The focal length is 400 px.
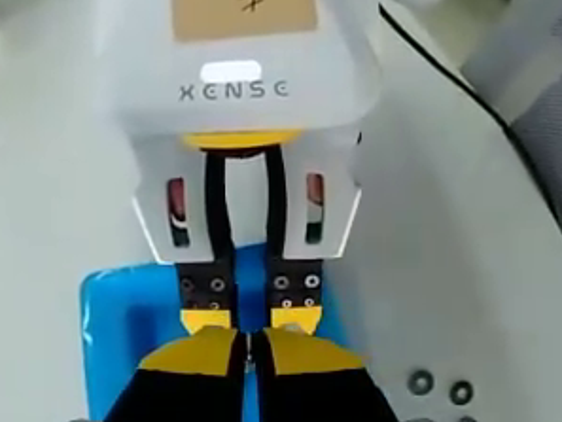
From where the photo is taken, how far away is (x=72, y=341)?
21.6cm

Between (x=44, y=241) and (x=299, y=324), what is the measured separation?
195 millimetres

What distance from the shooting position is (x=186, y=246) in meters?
0.151

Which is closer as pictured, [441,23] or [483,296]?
[483,296]

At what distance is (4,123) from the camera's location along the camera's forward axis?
300mm

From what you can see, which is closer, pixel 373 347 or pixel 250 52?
pixel 250 52

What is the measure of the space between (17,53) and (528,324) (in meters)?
0.537

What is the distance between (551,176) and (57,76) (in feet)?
1.553

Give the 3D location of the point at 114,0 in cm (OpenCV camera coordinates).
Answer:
(-3.2, -3.9, 6.4)

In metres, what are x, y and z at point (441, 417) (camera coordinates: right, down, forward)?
(0.095, 0.124, 0.200)

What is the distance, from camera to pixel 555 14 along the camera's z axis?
0.848 ft

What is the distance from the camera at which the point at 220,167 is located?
148mm

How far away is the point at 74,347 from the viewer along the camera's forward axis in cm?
21.5

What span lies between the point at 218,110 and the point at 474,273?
233 mm

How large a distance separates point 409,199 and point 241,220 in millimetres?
117

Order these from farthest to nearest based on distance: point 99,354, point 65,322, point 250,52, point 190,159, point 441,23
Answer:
point 441,23 → point 65,322 → point 99,354 → point 190,159 → point 250,52

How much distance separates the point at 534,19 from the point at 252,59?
34.3 cm

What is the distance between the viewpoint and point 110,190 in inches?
10.66

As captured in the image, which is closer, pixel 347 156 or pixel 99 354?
pixel 347 156

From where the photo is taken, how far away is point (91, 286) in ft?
0.598

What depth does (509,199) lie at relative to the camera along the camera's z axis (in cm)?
27.1

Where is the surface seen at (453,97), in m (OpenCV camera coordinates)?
(0.154, -0.095, 0.320)

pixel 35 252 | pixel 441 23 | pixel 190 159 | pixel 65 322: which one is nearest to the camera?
pixel 190 159
